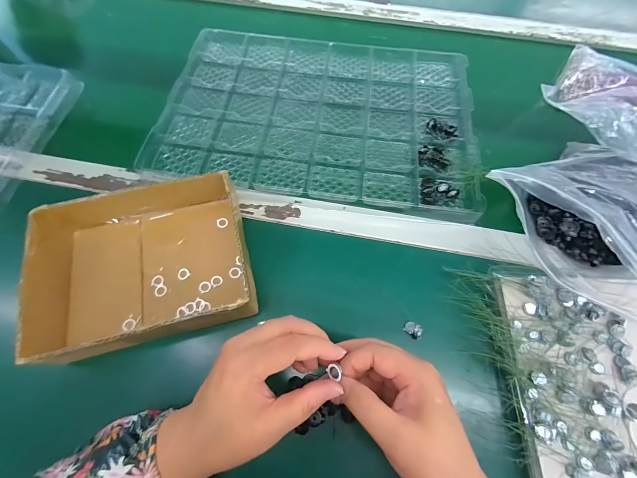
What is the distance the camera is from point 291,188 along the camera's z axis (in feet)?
1.199

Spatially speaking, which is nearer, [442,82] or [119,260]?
[119,260]

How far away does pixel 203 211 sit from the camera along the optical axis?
0.354 m

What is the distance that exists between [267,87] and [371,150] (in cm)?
20.4

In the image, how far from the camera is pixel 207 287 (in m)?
0.314

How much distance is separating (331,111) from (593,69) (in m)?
0.426

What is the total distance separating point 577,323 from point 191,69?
24.27 inches

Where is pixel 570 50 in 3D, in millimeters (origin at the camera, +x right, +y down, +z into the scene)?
(445, -333, 492)

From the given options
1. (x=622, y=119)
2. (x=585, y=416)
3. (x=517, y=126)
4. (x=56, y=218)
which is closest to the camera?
(x=585, y=416)

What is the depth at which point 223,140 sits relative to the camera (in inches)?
15.78

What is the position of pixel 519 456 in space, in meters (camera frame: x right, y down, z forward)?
(0.181, 0.197, 0.251)

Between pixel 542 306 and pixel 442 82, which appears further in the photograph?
pixel 442 82

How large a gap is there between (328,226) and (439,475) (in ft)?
0.823

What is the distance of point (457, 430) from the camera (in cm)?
17.8

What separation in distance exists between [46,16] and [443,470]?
171.3 cm

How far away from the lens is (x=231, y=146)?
15.58 inches

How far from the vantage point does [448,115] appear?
42.6 cm

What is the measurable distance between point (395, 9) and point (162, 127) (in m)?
0.486

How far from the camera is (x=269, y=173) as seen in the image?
14.73 inches

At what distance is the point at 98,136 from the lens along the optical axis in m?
0.466

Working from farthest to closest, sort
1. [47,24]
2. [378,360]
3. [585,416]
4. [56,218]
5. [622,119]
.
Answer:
[47,24], [622,119], [56,218], [585,416], [378,360]

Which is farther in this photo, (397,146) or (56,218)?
(397,146)

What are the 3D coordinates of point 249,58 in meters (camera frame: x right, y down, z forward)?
(-0.120, -0.312, 0.481)
